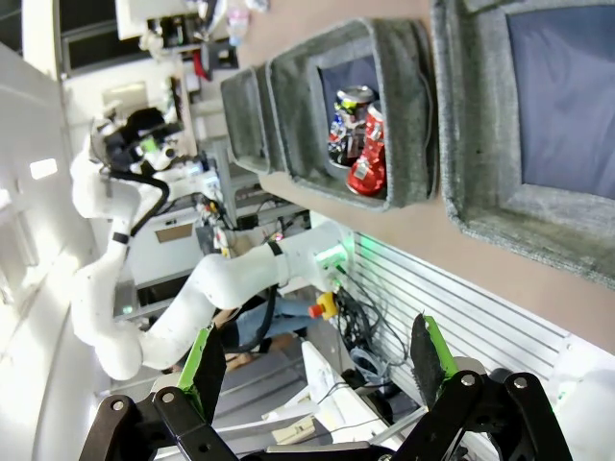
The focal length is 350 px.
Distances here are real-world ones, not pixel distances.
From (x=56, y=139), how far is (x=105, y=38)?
159.2 cm

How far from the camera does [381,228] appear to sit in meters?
0.532

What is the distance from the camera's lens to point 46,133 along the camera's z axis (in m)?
3.395

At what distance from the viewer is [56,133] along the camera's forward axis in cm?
372.1

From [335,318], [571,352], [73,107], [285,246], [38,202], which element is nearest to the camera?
[571,352]

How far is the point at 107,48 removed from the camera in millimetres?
3880

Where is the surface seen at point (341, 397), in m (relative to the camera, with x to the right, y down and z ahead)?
(0.109, 0.474, 0.971)

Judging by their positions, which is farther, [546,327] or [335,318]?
[335,318]

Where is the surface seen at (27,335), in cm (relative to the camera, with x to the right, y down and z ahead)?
(-213.5, 75.0, 200.9)

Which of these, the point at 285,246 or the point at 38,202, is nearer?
the point at 285,246

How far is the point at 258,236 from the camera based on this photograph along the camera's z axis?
8.748 ft

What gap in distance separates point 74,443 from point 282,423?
8.152ft

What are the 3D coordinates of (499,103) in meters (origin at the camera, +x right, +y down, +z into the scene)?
(0.179, -0.125, 0.273)

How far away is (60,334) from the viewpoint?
264.8cm

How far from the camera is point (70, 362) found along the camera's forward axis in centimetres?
267.1

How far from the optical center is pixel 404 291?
767 millimetres

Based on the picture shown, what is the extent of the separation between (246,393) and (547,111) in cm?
466.8

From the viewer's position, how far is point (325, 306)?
1.078 meters

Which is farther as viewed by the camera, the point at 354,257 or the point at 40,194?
the point at 40,194

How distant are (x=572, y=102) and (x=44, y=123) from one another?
483.8 cm

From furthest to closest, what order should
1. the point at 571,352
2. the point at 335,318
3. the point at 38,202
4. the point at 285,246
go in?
the point at 38,202 > the point at 335,318 > the point at 285,246 > the point at 571,352

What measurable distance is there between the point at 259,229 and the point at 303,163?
2.015 metres

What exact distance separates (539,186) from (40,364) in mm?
3090
